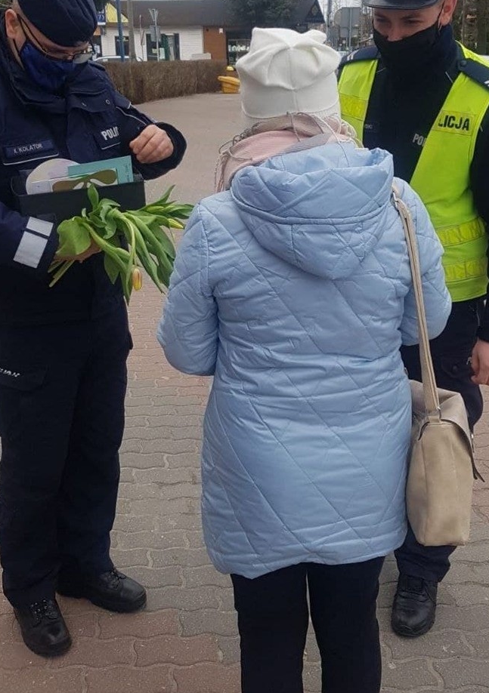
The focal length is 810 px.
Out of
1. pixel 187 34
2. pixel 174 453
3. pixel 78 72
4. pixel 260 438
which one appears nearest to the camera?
pixel 260 438

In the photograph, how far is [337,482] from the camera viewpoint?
1.78m

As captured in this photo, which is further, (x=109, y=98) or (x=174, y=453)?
(x=174, y=453)

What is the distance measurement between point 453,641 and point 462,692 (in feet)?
0.83

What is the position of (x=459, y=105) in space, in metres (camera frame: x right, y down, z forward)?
(0.65, -0.73, 2.49)

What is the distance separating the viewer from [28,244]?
212 cm

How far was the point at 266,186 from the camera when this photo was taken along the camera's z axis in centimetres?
160

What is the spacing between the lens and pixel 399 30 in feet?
8.18

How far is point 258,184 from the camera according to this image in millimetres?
1609

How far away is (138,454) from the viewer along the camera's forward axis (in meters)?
4.16

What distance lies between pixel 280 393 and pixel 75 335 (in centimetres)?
94

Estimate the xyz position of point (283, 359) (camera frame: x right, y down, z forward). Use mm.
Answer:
(84, 29, 1729)

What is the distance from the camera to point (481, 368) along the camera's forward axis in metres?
2.66

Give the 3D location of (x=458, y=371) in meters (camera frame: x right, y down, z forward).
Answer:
(0.73, 0.08, 2.78)

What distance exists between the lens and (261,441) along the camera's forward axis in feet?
5.80

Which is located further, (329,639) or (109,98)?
(109,98)

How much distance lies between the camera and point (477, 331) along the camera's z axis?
2724 mm

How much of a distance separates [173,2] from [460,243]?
7991 cm

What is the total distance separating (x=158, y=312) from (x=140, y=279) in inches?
181

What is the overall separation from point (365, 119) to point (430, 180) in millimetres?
359

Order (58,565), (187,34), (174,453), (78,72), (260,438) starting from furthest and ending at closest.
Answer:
1. (187,34)
2. (174,453)
3. (58,565)
4. (78,72)
5. (260,438)

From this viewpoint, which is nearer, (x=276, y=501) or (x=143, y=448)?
(x=276, y=501)

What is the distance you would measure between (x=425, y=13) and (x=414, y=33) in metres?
0.06
